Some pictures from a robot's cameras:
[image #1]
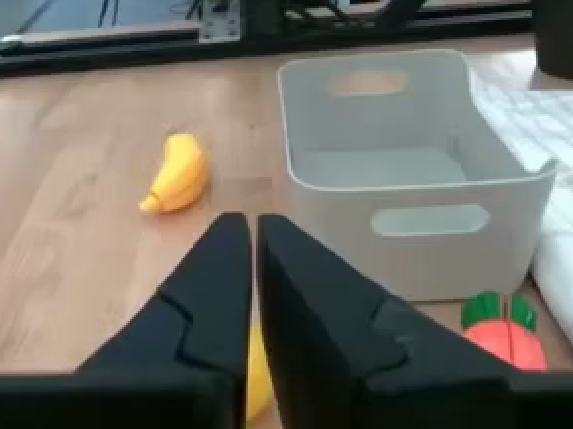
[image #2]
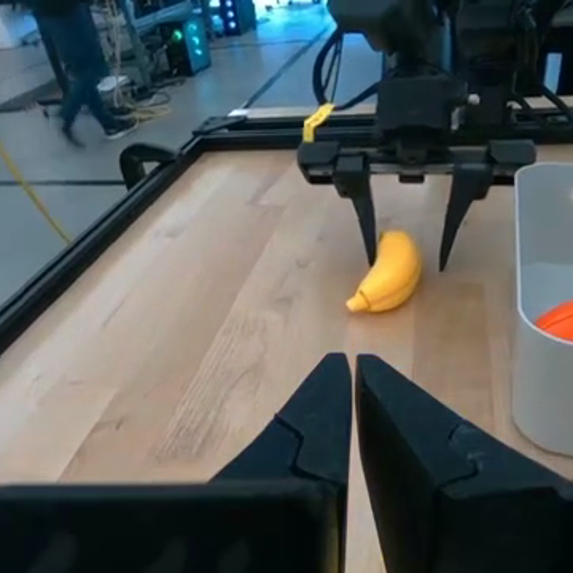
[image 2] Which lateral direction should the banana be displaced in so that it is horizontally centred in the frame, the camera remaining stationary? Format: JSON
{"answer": "left"}

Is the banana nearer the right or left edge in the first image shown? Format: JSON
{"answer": "left"}

